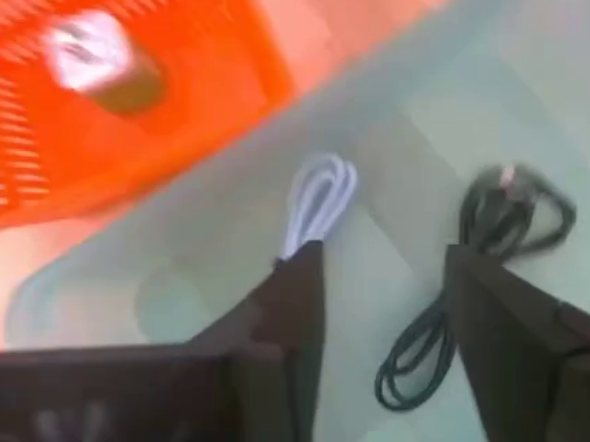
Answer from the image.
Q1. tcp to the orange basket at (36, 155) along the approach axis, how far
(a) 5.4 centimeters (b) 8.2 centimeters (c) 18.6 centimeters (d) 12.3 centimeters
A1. d

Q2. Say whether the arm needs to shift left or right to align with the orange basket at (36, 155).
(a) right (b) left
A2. b

